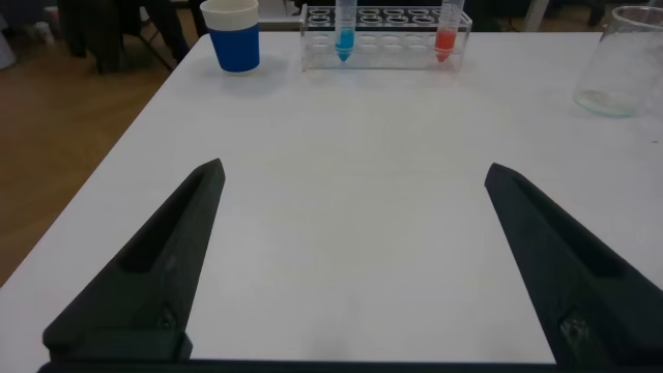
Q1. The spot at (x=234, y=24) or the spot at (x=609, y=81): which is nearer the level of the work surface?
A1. spot at (x=609, y=81)

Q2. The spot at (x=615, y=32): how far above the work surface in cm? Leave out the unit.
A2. 9.2

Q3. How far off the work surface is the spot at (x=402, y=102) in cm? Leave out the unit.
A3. 0.0

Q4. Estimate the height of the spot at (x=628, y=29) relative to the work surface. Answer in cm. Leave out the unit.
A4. 9.7

